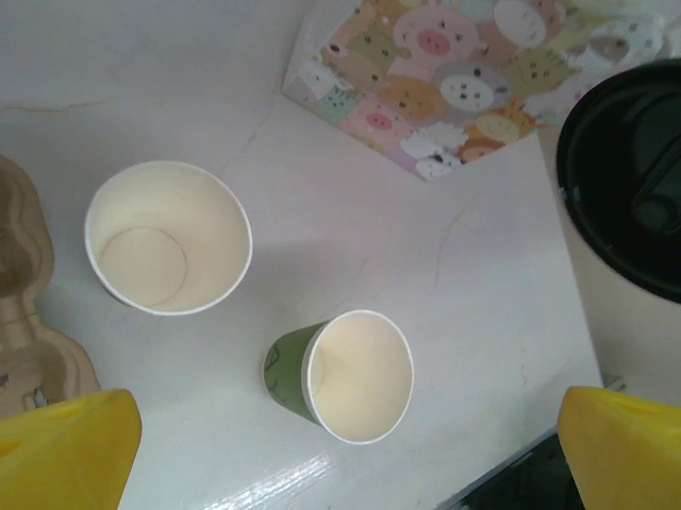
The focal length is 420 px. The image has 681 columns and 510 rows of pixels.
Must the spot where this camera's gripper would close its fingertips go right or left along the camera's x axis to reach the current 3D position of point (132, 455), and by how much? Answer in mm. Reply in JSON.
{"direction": "left", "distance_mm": 48}

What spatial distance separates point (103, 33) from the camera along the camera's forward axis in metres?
0.336

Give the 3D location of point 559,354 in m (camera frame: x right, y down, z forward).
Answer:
(0.316, 0.145, 0.602)

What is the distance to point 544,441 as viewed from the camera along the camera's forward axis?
1.783ft

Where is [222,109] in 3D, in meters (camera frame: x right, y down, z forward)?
(-0.108, -0.132, 0.382)

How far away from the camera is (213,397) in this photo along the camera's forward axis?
0.329m

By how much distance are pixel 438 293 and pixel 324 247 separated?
0.527 feet

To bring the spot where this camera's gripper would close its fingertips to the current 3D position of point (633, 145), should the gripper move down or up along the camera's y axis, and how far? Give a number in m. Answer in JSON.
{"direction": "up", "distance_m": 0.077}

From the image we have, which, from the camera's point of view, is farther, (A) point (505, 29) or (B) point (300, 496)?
(B) point (300, 496)

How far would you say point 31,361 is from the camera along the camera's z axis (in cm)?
25.8

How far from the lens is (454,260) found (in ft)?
1.694

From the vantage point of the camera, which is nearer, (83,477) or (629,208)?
(83,477)

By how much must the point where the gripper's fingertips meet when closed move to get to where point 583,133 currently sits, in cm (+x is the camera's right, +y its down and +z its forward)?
(9.4, -8.2, 7.0)

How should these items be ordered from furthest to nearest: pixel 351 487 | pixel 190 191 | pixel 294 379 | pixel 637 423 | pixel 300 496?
pixel 351 487 → pixel 300 496 → pixel 294 379 → pixel 190 191 → pixel 637 423

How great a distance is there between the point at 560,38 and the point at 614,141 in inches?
7.16

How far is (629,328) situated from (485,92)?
53.8 cm

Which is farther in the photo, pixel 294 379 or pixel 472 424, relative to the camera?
pixel 472 424

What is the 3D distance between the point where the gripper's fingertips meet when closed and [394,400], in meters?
0.225

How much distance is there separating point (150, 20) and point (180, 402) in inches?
12.66

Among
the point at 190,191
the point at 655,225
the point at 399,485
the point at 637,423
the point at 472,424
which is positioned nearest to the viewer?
the point at 637,423

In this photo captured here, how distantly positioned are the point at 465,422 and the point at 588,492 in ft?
1.392

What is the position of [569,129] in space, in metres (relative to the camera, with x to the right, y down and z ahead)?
(0.091, -0.050, 0.165)

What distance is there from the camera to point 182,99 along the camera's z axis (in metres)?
0.363

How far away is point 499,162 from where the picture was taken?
61.3 cm

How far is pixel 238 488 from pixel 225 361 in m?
0.098

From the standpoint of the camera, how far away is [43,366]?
0.850 ft

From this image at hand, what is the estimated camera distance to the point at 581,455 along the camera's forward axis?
8.6 centimetres
